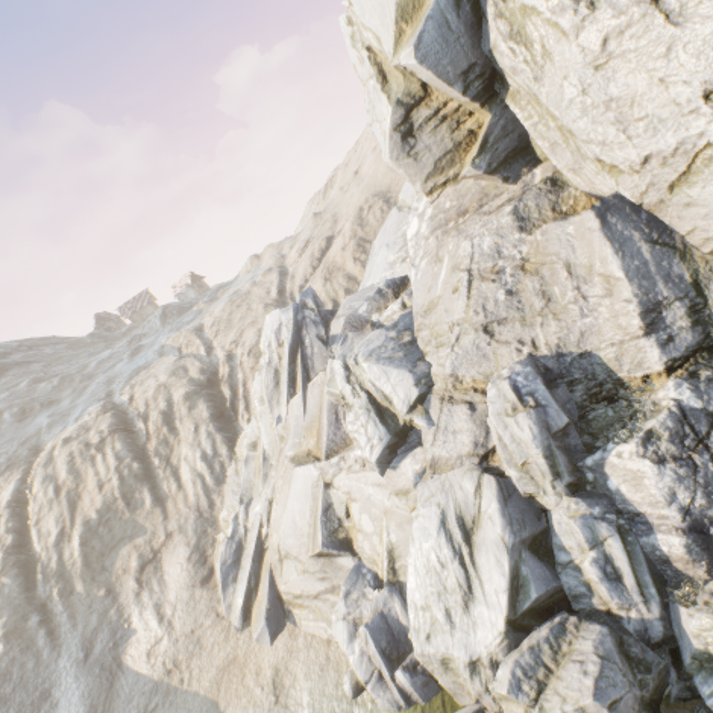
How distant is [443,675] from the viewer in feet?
48.7

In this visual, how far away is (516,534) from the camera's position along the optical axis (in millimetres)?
13918

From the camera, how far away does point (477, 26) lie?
50.5 feet

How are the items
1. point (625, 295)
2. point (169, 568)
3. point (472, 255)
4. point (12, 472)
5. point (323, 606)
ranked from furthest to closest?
1. point (12, 472)
2. point (169, 568)
3. point (323, 606)
4. point (472, 255)
5. point (625, 295)

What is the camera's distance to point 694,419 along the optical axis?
1199 centimetres

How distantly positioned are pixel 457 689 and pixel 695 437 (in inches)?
408

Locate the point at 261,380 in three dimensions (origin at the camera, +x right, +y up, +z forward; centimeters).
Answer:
(-554, -143, 2932)

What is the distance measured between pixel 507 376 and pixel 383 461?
692 cm

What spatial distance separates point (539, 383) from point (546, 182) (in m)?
7.03

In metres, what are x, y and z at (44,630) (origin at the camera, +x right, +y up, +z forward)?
(-17.78, -15.76, 28.74)

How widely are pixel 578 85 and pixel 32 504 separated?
43.4 m

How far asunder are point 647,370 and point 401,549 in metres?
10.9

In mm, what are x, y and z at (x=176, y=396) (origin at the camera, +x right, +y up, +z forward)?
(-14564, -3340, 40718)

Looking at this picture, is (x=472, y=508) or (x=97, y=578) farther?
(x=97, y=578)

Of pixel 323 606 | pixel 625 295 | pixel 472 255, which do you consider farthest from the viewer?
pixel 323 606

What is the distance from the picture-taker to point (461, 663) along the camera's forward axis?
13.7 metres

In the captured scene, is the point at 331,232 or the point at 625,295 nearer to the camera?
the point at 625,295

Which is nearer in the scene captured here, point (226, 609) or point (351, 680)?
point (351, 680)

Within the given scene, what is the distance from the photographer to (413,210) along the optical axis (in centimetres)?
2254

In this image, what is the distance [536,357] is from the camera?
15353mm

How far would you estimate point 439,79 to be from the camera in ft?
52.3

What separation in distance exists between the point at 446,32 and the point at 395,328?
10815mm

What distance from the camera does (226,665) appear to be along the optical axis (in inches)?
883
